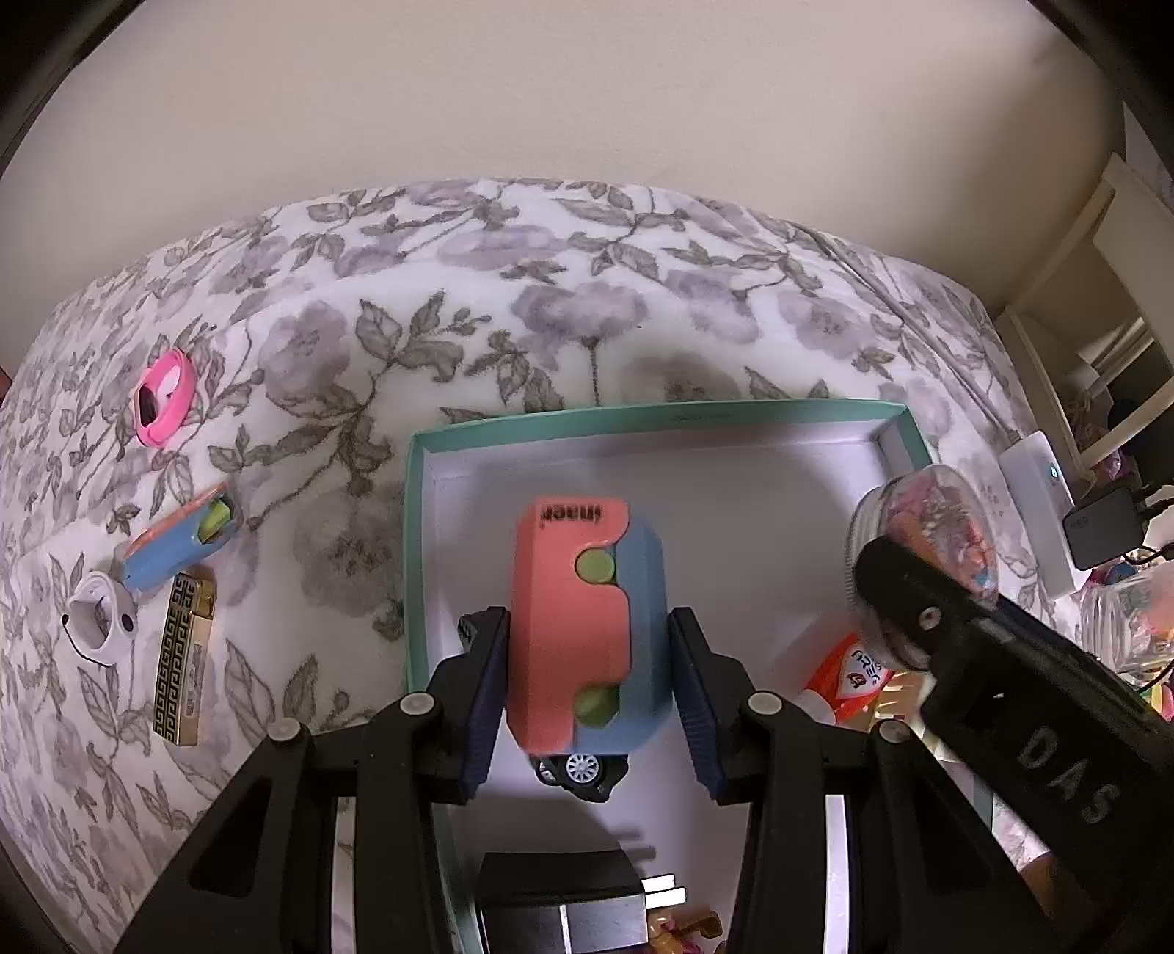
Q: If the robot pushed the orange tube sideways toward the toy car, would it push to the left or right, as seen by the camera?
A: left
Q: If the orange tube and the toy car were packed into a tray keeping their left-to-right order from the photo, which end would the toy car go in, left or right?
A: left
